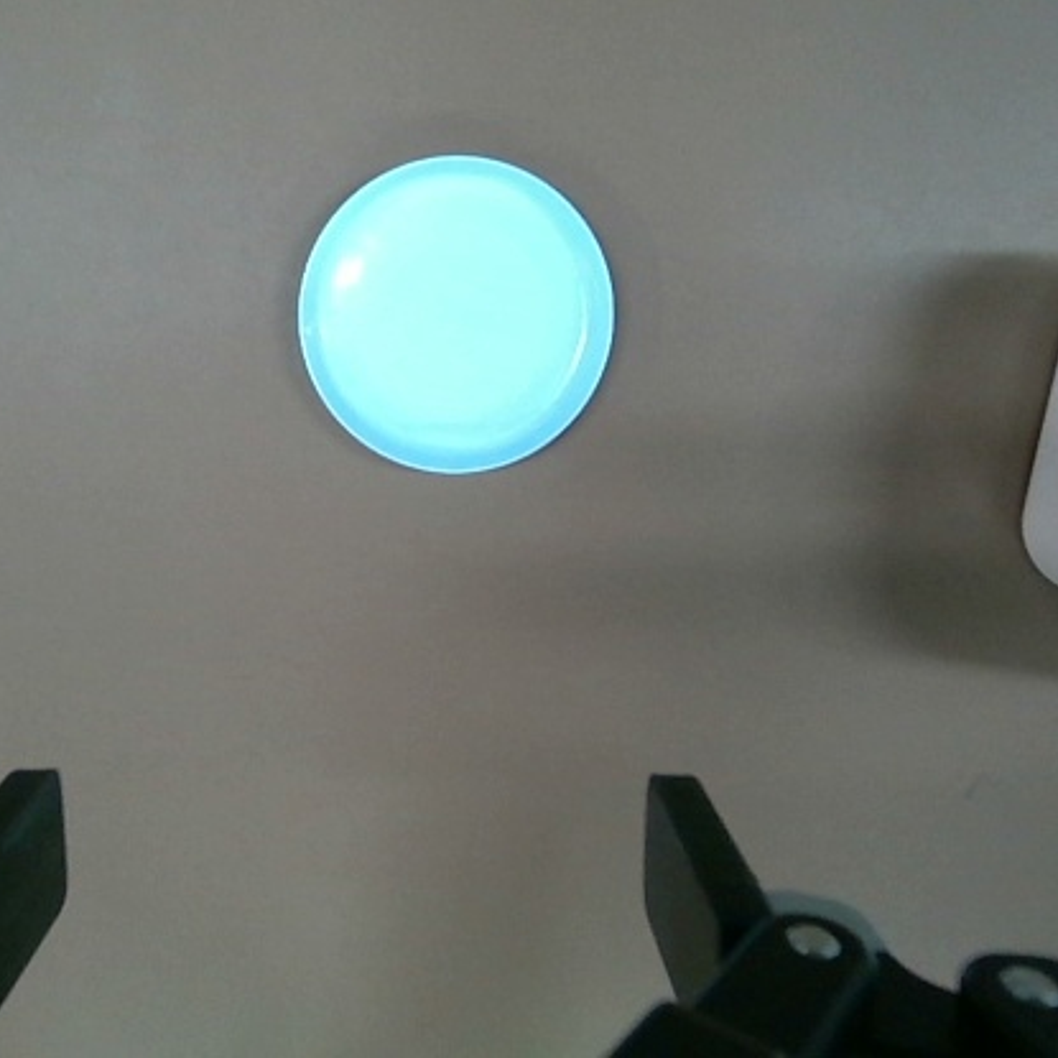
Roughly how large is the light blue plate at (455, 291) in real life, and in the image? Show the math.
Real span ~ 18.6 cm
Opposite edges: (456, 156), (456, 472)
Apparent span = 472 - 156 = 316 px
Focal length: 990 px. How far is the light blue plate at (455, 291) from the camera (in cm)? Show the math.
Depth = focal length * real span / apparent span = 990 * 18.6 / 316 = 58.3 cm
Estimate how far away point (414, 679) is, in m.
0.630
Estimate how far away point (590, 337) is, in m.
0.589
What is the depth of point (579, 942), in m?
0.653
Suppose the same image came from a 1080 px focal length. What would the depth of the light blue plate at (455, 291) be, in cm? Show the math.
Depth = focal length * real span / apparent span = 1080 * 18.6 / 316 = 63.6 cm
